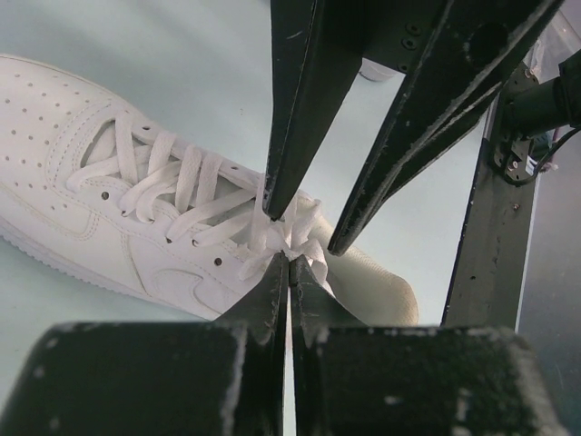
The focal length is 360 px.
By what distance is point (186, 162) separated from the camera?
0.562 ft

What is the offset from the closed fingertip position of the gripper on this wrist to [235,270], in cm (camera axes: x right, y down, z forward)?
(-2.5, 0.5, 1.5)

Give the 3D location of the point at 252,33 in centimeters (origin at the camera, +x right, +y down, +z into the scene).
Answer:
(-3.6, -16.4, 30.9)

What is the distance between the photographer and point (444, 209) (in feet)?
1.322

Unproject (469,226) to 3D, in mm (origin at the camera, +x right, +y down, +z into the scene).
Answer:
(209, 7, 420)

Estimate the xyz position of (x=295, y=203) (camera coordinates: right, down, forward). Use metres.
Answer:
(0.001, -0.008, 0.176)

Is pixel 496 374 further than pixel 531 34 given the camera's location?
No

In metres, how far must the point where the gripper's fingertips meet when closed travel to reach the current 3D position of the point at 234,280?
0.032

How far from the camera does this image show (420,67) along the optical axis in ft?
0.291

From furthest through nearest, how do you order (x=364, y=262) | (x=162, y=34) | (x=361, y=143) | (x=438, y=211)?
(x=438, y=211) > (x=361, y=143) > (x=162, y=34) > (x=364, y=262)

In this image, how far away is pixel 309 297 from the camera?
98 mm

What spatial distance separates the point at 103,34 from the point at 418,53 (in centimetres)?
24.6

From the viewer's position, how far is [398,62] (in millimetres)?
139

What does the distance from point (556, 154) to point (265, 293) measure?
62.6cm

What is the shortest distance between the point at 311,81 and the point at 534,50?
2.077ft

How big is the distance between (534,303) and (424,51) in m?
0.492

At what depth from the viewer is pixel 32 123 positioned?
0.172 m

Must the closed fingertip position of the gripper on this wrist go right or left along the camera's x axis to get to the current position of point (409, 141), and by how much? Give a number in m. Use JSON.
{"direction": "right", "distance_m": 0.034}

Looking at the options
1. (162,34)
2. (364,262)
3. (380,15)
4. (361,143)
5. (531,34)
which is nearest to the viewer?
(531,34)

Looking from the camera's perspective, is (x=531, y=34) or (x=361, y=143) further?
(x=361, y=143)

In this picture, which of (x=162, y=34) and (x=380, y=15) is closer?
(x=380, y=15)

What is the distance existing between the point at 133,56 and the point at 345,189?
0.204 meters

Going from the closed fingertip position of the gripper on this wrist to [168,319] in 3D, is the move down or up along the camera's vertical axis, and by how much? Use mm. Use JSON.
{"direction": "down", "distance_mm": 50}

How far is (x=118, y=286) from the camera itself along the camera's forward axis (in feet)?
0.675

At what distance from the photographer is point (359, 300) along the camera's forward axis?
23.5cm

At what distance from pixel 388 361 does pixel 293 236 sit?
0.429 ft

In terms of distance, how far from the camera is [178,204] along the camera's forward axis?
0.172m
